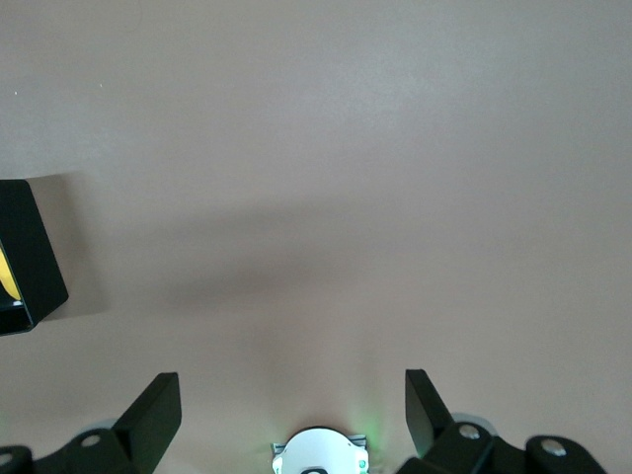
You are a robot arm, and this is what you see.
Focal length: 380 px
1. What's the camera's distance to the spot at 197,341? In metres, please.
0.705 m
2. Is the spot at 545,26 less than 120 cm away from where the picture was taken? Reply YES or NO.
YES
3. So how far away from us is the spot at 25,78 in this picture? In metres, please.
0.600 m
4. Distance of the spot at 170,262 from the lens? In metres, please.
0.669 m
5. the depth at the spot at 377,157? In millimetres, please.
613 mm
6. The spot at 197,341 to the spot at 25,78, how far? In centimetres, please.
51.6 cm
